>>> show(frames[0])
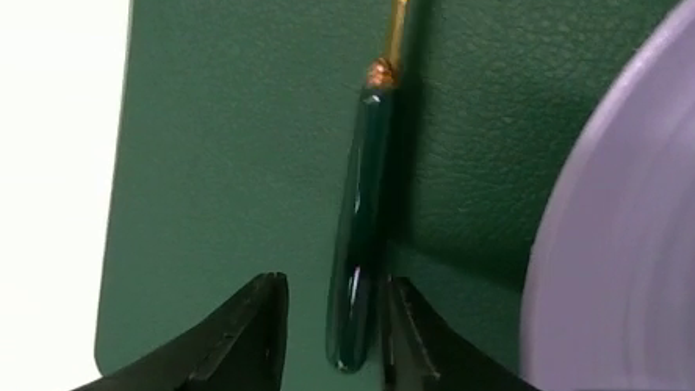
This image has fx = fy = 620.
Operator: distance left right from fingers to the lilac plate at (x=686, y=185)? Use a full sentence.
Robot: Relative to the jaws, the side-to-side position of the lilac plate at (x=686, y=185) is 70 millimetres right.
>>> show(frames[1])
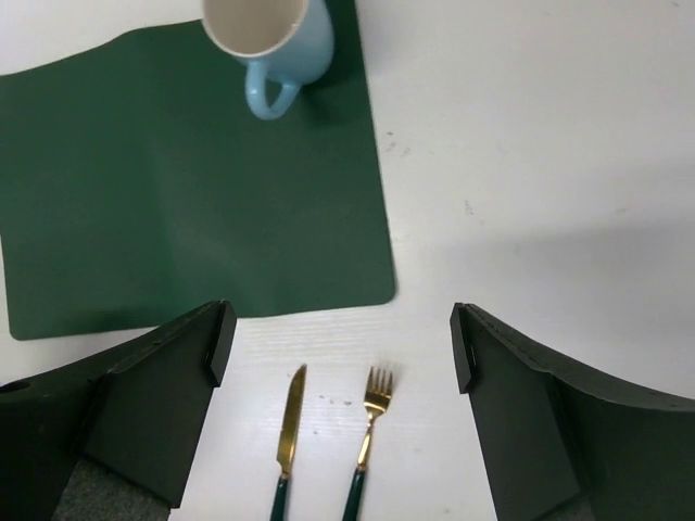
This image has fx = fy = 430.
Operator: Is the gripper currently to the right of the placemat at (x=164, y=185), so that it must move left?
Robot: Yes.
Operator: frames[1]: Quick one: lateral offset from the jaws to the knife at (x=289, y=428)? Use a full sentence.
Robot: Taken left-right from the claw, the knife at (x=289, y=428) is located 62 millimetres left.
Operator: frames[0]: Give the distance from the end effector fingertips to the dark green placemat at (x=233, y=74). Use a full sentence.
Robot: The gap from the gripper tips to the dark green placemat at (x=233, y=74) is around 65 millimetres.
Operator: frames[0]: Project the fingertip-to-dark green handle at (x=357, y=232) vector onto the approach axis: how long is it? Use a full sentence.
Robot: Along the tool axis, the dark green handle at (x=357, y=232) sits beyond the tool tip by 14 millimetres.
